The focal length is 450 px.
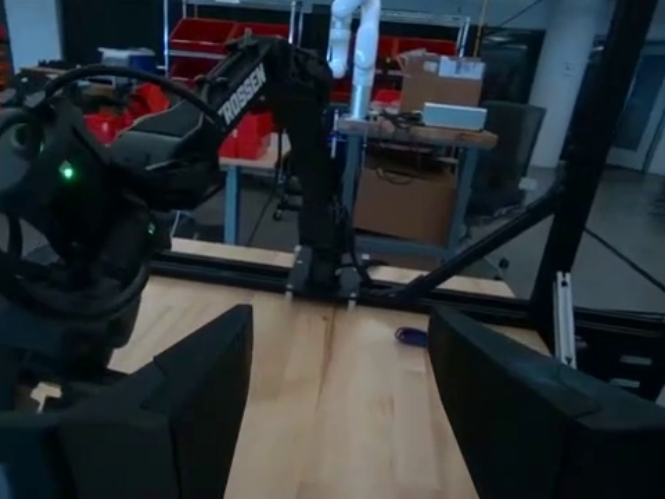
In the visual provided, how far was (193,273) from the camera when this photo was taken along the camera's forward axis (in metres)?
0.796

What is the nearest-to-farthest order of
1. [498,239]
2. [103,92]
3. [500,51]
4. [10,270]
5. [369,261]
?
[10,270] → [498,239] → [369,261] → [103,92] → [500,51]

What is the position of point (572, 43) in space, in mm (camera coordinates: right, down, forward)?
(2443, -2098, 4692)

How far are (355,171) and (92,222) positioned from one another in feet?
7.030

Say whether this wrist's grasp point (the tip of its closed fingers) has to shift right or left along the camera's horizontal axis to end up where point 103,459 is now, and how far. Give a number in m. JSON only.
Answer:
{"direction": "left", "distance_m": 0.025}

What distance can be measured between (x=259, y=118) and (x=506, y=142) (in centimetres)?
157.6

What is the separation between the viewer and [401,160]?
254.4 cm

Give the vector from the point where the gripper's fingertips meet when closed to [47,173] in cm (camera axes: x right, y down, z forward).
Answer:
(-16.7, -6.4, 13.7)

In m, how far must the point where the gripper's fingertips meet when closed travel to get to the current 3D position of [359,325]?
0.618

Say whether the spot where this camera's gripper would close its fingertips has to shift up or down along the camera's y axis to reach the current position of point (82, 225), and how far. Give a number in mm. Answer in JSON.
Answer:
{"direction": "up", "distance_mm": 36}

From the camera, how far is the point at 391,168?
2429 mm

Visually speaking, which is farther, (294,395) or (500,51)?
(500,51)

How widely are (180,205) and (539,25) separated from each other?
538.6 centimetres

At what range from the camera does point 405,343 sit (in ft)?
2.236

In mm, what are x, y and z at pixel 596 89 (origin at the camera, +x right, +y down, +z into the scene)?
(362, -220, 635)

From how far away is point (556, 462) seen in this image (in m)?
0.064

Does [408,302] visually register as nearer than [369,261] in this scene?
Yes

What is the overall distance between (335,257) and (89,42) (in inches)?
193.56

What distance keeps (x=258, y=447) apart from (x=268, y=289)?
353 millimetres

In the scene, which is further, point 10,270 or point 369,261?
point 369,261

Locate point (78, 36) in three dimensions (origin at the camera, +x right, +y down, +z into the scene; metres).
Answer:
(-2.600, -2.177, 4.431)

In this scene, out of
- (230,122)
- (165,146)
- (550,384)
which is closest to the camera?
(550,384)

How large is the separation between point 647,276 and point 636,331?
2.940 m

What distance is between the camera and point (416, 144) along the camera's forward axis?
2507 millimetres

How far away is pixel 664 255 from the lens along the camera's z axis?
148.04 inches

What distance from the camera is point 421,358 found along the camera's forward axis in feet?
2.135

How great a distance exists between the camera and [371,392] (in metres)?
0.565
